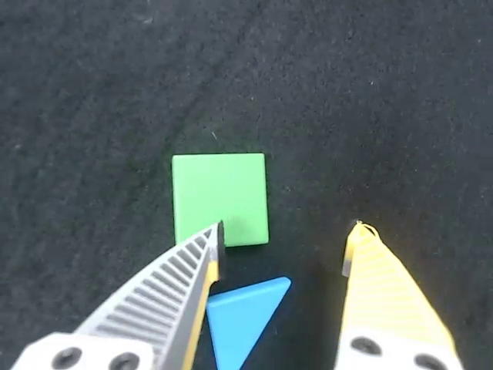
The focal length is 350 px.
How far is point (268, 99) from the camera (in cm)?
14.5
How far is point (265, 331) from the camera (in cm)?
14.0
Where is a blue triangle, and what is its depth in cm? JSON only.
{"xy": [240, 312], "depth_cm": 13.1}
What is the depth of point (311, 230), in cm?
14.6
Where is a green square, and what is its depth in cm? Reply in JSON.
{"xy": [216, 186], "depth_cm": 12.8}
